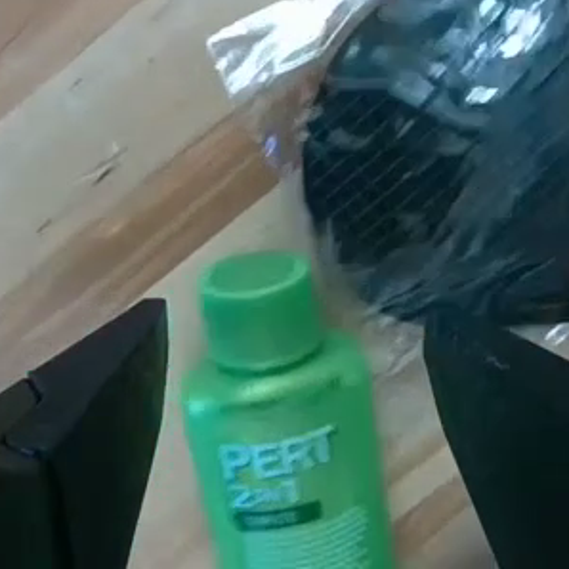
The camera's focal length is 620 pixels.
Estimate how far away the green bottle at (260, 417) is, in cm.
12.1
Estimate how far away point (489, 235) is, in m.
0.127
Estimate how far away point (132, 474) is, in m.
0.085
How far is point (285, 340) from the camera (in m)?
0.112
